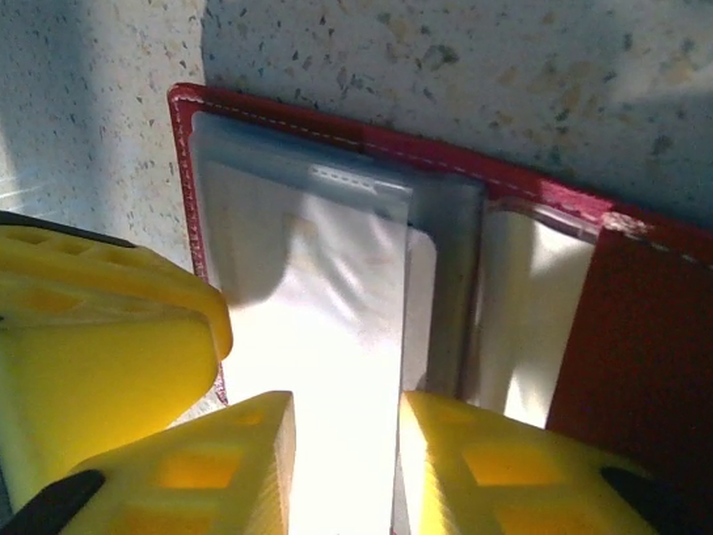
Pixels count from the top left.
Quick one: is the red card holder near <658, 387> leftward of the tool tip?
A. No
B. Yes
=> A. No
